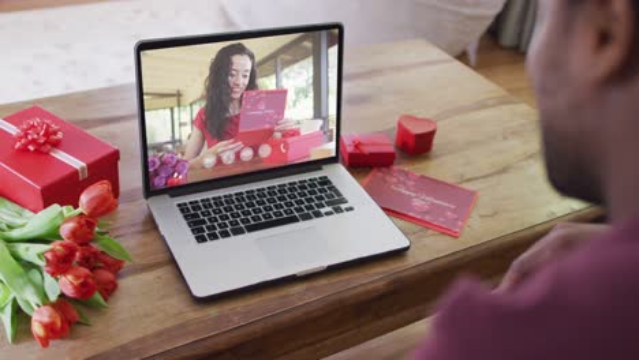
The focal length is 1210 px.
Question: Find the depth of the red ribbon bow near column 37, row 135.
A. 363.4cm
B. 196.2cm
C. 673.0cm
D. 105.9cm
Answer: B. 196.2cm

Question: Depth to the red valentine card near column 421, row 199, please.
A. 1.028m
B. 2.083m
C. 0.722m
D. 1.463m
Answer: B. 2.083m

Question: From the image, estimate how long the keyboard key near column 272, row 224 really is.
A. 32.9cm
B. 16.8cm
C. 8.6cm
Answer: C. 8.6cm

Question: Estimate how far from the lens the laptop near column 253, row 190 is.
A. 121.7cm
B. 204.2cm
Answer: B. 204.2cm

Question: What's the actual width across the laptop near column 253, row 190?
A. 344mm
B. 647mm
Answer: A. 344mm

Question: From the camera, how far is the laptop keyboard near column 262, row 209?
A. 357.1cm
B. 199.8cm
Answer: B. 199.8cm

